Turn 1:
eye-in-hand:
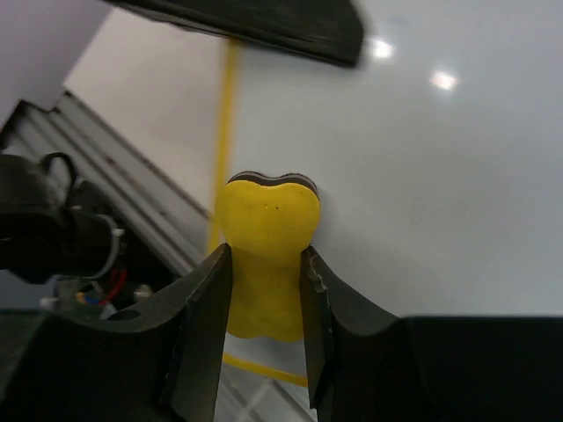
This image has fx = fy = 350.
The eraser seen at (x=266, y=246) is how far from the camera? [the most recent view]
around 134mm

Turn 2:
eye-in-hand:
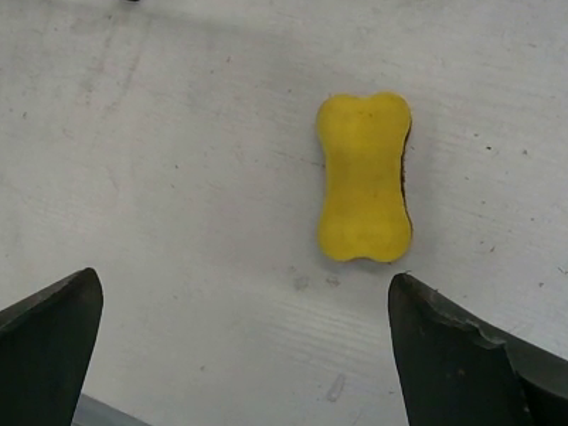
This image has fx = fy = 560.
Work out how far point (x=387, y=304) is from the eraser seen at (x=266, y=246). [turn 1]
around 74mm

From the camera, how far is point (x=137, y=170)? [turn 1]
around 398mm

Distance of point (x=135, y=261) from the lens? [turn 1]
around 344mm

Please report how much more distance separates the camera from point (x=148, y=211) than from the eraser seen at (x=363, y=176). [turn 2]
around 45mm

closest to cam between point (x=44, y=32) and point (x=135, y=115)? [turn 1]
point (x=135, y=115)

